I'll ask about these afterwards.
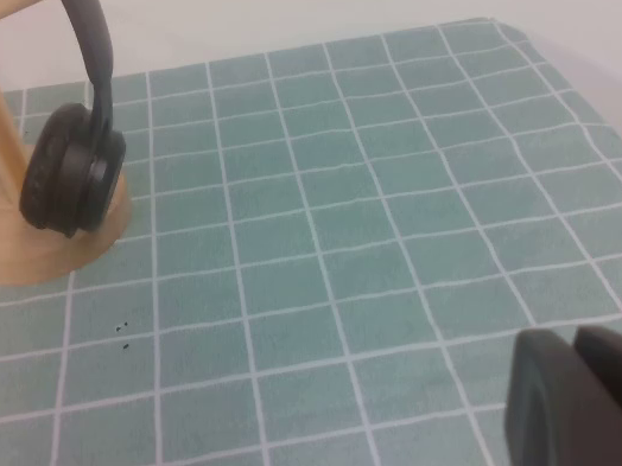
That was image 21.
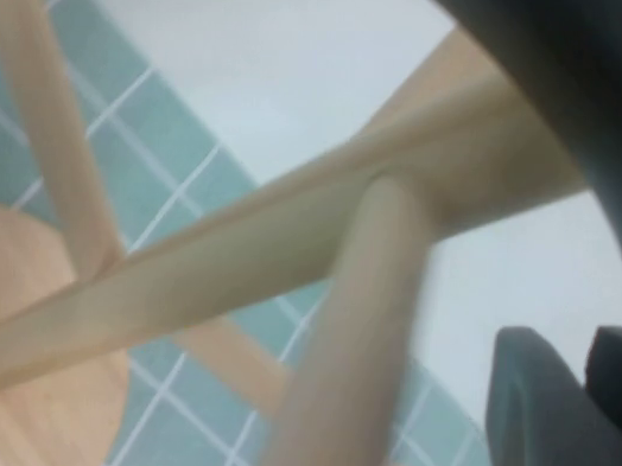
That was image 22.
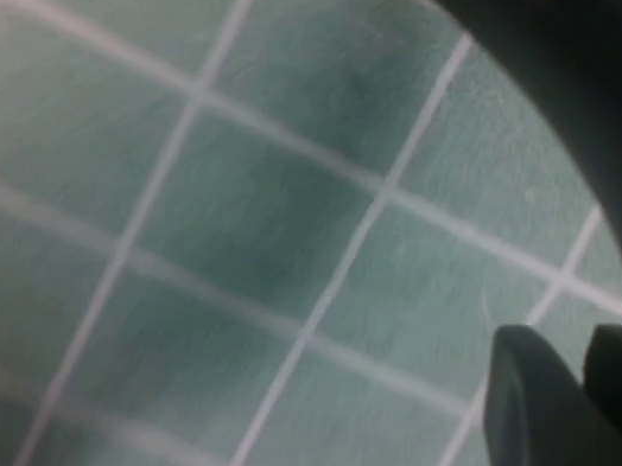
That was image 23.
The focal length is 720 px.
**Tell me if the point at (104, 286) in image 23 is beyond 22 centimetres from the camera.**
no

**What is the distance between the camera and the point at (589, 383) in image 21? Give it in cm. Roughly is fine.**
about 9 centimetres

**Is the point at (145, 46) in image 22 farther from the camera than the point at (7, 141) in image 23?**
yes

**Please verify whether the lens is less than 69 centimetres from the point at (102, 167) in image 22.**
yes

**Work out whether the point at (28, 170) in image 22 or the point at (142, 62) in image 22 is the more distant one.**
the point at (142, 62) in image 22

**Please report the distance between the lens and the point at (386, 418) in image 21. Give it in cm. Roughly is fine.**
about 30 centimetres

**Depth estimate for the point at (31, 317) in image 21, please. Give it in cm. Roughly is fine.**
about 35 centimetres

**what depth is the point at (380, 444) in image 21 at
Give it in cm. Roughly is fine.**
about 29 centimetres

